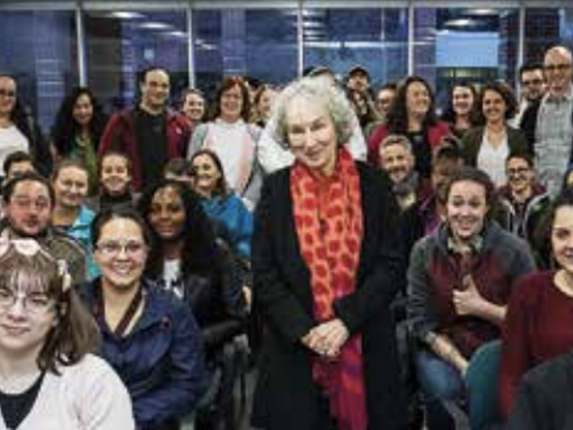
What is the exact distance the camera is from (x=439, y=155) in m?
4.78

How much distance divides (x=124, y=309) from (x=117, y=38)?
957 cm

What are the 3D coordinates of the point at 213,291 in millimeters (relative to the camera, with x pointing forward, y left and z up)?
(3469, 286, -300)

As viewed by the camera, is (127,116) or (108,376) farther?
(127,116)

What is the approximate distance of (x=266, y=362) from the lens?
8.67ft

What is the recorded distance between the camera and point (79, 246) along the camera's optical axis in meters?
3.53

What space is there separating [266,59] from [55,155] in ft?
19.8

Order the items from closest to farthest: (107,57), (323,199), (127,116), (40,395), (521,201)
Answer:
(40,395) → (323,199) → (521,201) → (127,116) → (107,57)

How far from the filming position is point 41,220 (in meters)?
3.42

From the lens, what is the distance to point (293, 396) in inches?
102

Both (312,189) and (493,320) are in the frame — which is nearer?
(312,189)

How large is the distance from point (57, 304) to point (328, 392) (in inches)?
36.9

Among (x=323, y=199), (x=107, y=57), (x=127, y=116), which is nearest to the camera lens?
(x=323, y=199)

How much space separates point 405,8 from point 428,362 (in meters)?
8.56

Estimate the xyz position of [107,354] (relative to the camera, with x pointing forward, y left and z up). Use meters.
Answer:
(2.75, 0.56, -0.43)

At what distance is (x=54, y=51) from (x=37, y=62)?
292mm

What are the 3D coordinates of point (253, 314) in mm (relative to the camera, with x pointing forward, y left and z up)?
(3176, 117, -357)

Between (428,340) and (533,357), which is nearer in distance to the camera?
(533,357)

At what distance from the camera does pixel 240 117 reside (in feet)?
18.7

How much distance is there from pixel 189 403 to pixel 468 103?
3.85 meters

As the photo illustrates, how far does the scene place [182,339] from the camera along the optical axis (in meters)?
2.80

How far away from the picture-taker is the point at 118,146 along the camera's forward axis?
5.45 meters

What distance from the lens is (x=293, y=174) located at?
261 cm
